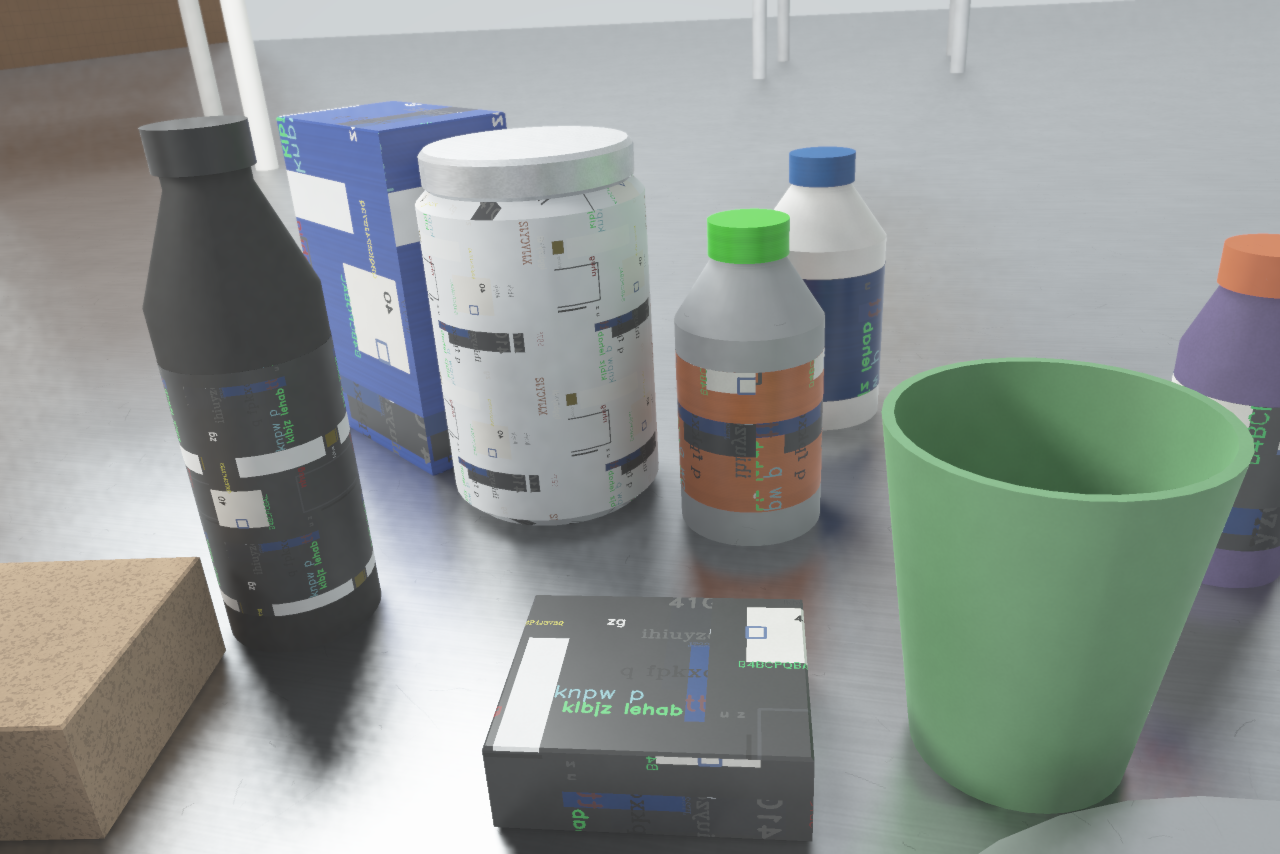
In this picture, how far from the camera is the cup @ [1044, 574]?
217 millimetres.
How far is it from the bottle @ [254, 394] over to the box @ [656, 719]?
155 millimetres.
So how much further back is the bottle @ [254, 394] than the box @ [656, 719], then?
43 millimetres.
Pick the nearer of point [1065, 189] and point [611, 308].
Point [611, 308].
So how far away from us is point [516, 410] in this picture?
378 millimetres.
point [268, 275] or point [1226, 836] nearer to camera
Point [1226, 836].
